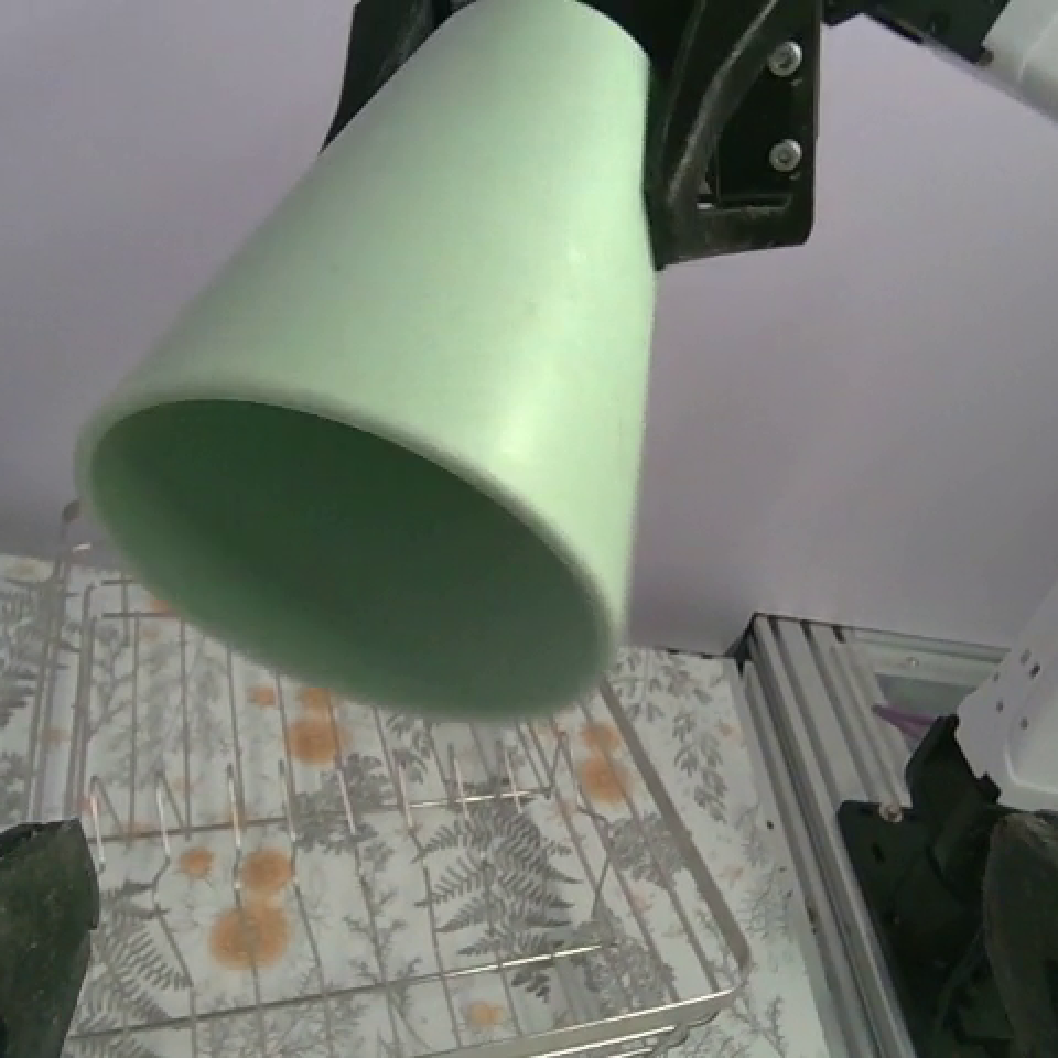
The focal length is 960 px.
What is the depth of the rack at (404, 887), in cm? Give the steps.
Actual size ≈ 39.4 cm
Edges: (34, 806), (673, 806)
Size in the image = 673 - 34 = 639 px
Distance = focal length × actual size / size in the image = 960 × 39.4 / 639 = 59.2 cm
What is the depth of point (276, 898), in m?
0.53
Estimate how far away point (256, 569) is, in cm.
15.9
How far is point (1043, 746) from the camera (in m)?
0.47
